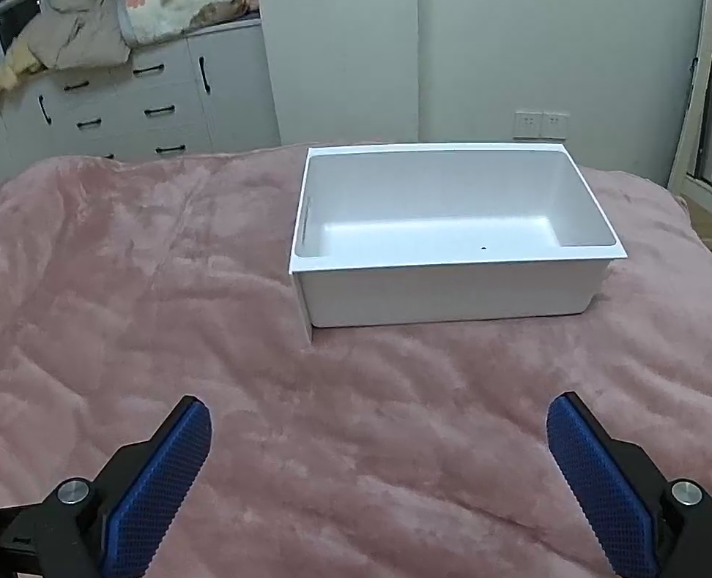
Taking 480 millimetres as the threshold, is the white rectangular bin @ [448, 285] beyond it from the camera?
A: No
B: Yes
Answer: A
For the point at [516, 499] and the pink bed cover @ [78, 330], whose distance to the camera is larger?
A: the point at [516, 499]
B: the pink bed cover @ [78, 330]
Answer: B
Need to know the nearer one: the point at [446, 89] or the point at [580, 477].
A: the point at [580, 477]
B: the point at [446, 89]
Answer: A
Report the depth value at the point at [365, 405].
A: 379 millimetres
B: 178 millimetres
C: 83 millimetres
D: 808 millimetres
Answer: A
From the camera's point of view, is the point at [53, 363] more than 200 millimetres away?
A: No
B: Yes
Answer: B
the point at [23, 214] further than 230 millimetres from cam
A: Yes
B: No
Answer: A
